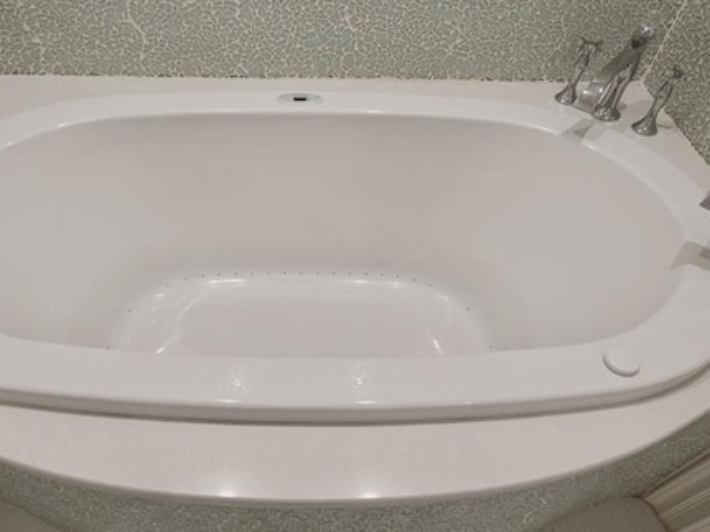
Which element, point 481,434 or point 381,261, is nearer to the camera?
point 481,434

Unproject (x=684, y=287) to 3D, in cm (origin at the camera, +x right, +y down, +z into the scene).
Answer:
(44, 3, 78)

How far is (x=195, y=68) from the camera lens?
1.08m

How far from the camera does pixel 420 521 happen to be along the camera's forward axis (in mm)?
702

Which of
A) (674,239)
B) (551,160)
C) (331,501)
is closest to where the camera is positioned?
(331,501)

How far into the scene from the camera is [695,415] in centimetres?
66

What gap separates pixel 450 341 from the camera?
1149mm

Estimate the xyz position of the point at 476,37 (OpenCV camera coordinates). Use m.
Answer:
(0.23, -0.44, 1.09)

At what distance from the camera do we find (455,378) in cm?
63

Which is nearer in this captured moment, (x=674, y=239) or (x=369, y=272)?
(x=674, y=239)

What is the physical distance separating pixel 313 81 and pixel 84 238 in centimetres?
56

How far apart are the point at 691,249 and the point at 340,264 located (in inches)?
25.4

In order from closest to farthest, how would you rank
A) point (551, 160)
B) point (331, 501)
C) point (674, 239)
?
1. point (331, 501)
2. point (674, 239)
3. point (551, 160)

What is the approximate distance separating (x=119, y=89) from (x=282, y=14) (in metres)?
0.35

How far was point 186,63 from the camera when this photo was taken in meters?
1.07

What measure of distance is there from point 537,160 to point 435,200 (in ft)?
0.68

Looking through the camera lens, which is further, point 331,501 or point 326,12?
point 326,12

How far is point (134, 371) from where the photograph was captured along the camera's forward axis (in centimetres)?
59

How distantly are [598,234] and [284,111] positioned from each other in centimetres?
62

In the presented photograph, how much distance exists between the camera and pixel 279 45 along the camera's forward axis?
41.6 inches

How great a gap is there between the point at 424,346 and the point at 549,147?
452 mm

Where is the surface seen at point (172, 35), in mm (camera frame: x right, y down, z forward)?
(-351, -439, 1024)

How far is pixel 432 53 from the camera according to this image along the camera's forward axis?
1105 millimetres
